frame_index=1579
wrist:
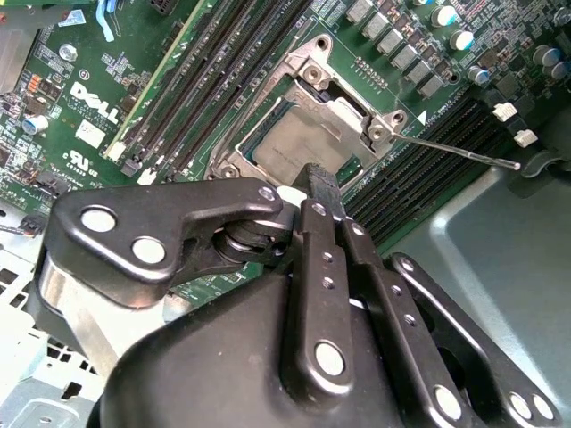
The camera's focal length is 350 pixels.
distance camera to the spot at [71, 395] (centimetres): 18.3
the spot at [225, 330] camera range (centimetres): 6.7
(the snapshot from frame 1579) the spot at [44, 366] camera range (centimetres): 17.9
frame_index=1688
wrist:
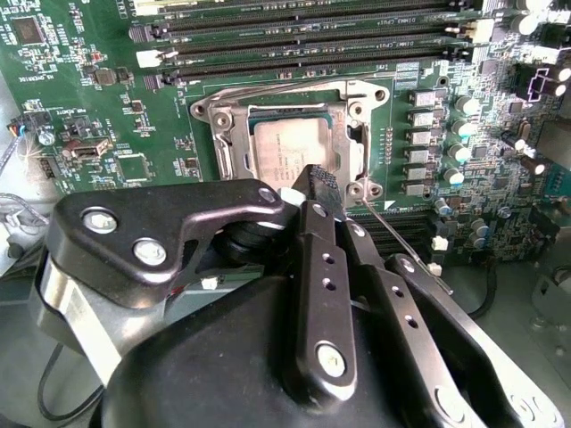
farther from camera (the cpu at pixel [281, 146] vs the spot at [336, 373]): cpu at pixel [281, 146]
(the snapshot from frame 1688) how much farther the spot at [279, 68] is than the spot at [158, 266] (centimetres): 10.2
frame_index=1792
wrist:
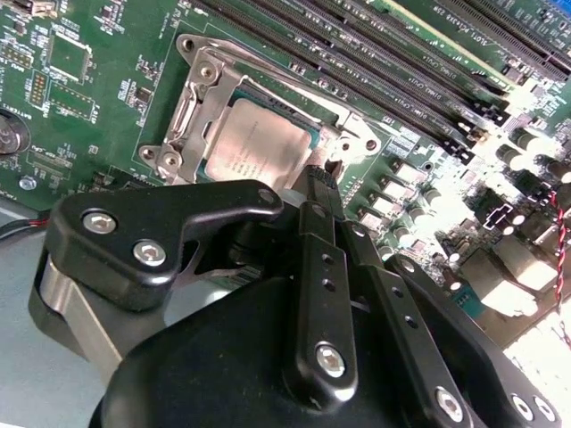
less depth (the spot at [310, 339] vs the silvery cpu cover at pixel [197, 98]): spot at [310, 339]
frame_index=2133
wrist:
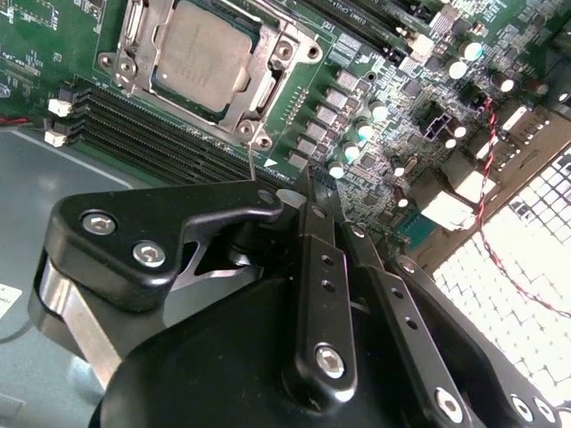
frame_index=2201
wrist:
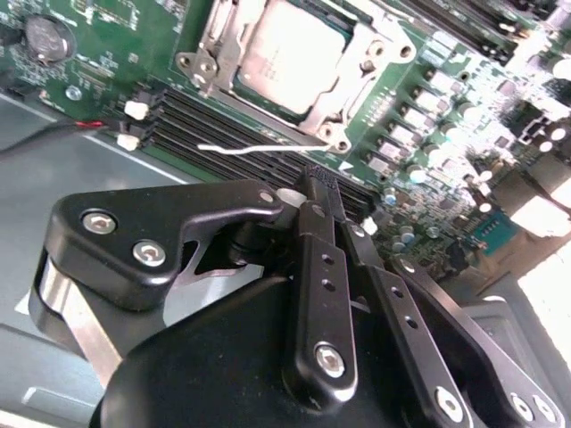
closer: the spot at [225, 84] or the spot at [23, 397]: spot at [23, 397]
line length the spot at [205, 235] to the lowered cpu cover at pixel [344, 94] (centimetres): 11.4
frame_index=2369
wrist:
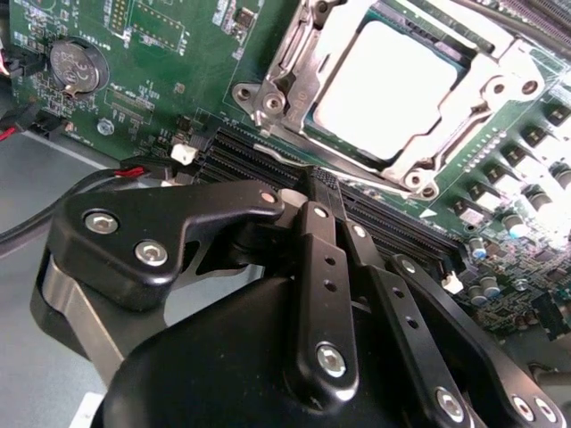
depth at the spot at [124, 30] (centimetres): 13.8
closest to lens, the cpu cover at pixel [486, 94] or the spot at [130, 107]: cpu cover at pixel [486, 94]
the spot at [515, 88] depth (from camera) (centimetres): 12.8
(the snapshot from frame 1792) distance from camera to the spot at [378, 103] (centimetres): 16.0
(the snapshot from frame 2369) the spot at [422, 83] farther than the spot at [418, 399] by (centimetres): 6.2
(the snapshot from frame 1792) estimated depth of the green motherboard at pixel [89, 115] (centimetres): 16.7
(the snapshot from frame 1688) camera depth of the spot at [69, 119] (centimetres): 18.8
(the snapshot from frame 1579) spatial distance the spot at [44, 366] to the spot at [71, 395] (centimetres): 2.1
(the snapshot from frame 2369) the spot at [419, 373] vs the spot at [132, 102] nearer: spot at [419, 373]
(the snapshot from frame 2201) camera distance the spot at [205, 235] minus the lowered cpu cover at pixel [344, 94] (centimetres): -7.8
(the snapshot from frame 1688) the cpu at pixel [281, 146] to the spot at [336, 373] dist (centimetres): 14.0
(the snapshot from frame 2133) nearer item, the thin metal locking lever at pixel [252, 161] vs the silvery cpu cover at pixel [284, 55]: silvery cpu cover
